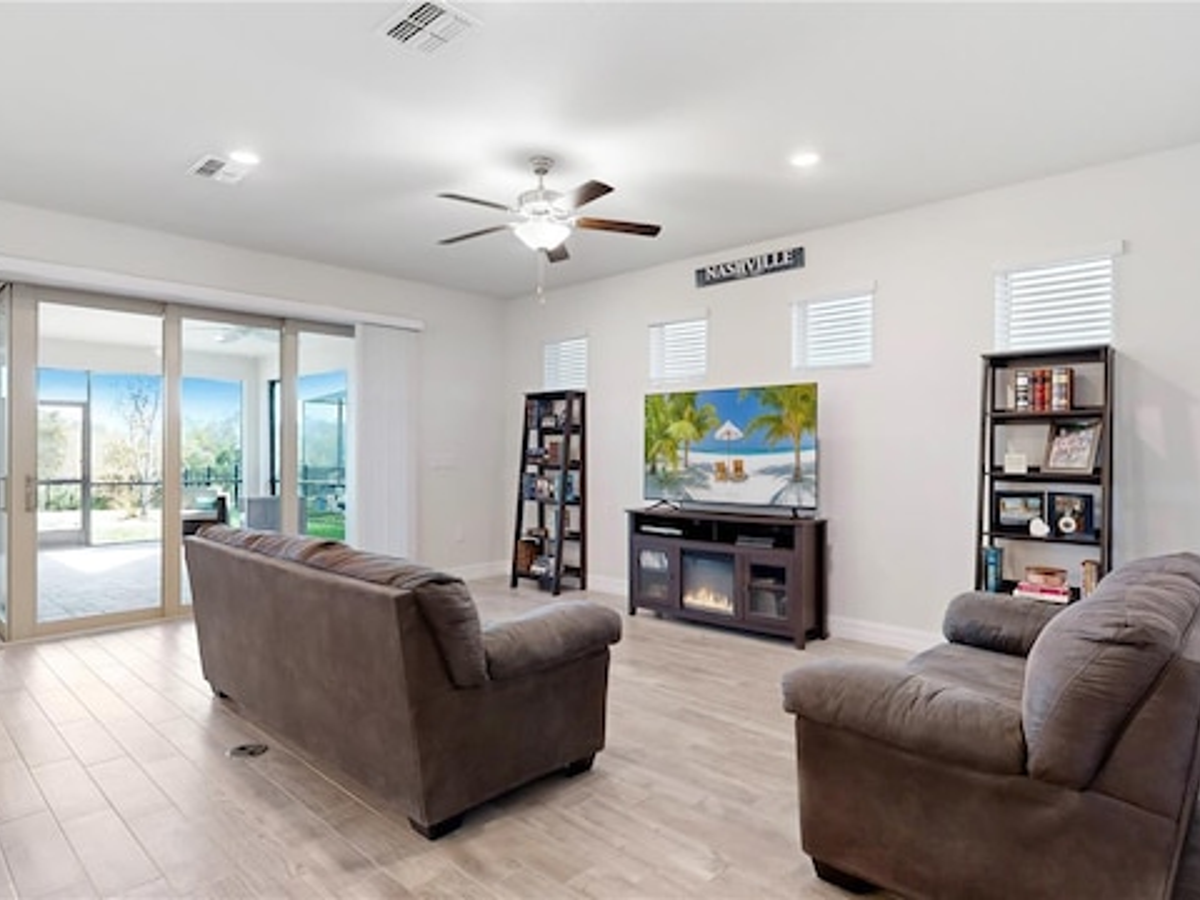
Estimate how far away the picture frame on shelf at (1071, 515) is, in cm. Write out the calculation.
Edges: (1046, 515), (1096, 515)
True size ≈ 27.1 cm
Apparent size = 1096 - 1046 = 50 px
Focal length ≈ 740 px
Depth = focal length × true size / apparent size = 740 × 27.1 / 50 = 401.1 cm
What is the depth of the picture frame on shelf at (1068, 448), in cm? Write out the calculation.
Edges: (1047, 449), (1098, 449)
True size ≈ 27.8 cm
Apparent size = 1098 - 1047 = 51 px
Depth = focal length × true size / apparent size = 740 × 27.8 / 51 = 403.4 cm
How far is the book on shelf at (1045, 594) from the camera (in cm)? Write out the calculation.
Edges: (1012, 590), (1072, 596)
True size ≈ 32.3 cm
Apparent size = √((1072 - 1012)² + (596 - 590)²) = 60 px
Depth = focal length × true size / apparent size = 740 × 32.3 / 60 = 398.4 cm
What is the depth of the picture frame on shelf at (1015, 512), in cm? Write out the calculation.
Edges: (992, 512), (1044, 512)
True size ≈ 29.7 cm
Apparent size = 1044 - 992 = 52 px
Depth = focal length × true size / apparent size = 740 × 29.7 / 52 = 422.7 cm
